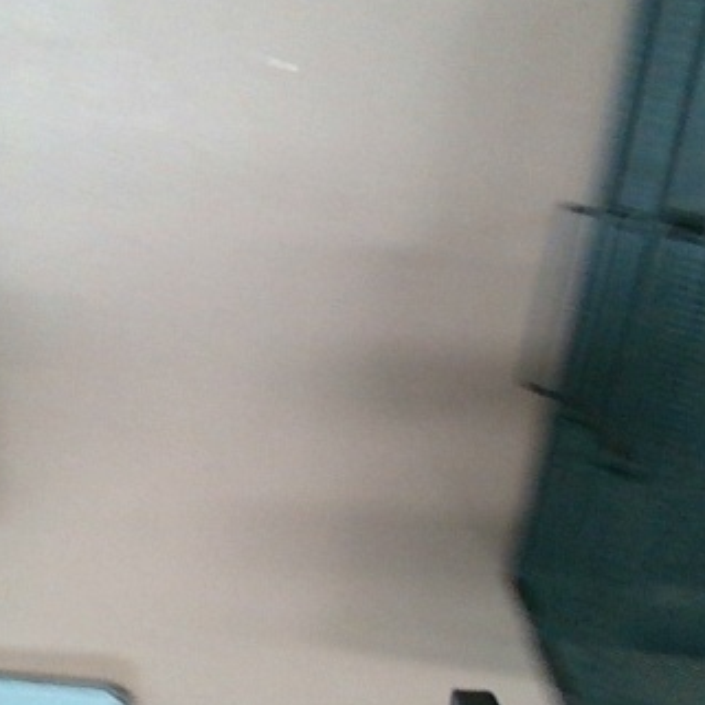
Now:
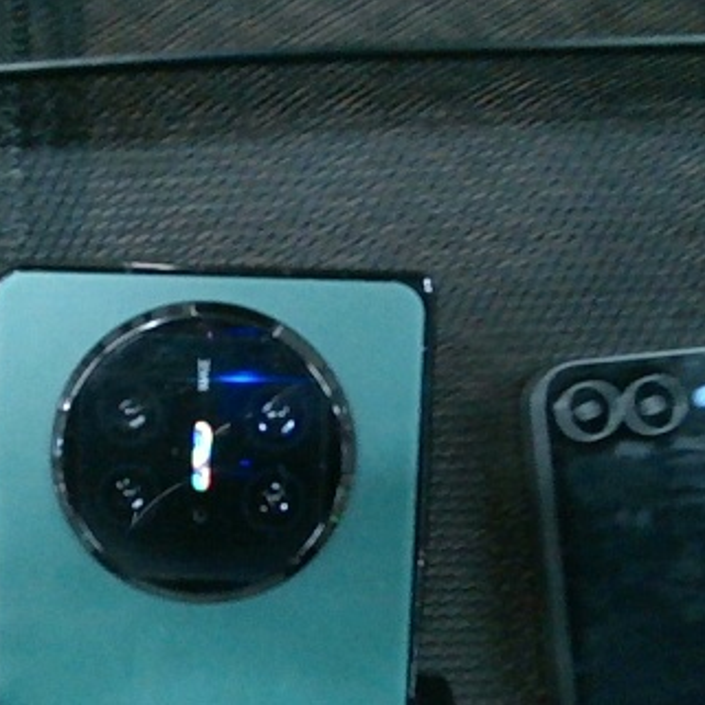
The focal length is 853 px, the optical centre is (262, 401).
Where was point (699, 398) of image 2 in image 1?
out of view
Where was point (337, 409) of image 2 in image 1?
out of view
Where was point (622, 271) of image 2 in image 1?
out of view
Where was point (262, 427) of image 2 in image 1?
out of view
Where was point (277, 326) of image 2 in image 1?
out of view
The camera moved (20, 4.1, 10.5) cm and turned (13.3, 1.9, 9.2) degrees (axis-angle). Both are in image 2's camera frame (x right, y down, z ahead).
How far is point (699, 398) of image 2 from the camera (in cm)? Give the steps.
Same point in image 1: out of view, so can't triangulate
Depth by eye ≈ 17.2 cm
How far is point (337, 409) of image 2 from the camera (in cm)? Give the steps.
Same point in image 1: out of view, so can't triangulate
Depth by eye ≈ 13.6 cm
